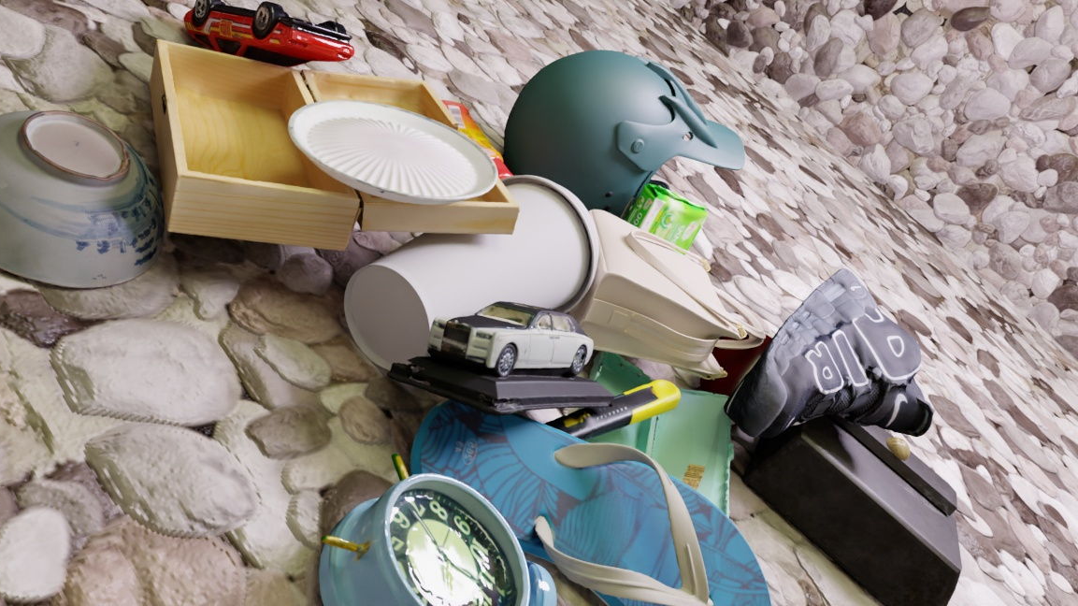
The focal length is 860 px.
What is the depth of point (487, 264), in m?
0.634
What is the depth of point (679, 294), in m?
0.790
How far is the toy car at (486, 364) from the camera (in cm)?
62.5
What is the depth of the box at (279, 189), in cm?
68.5
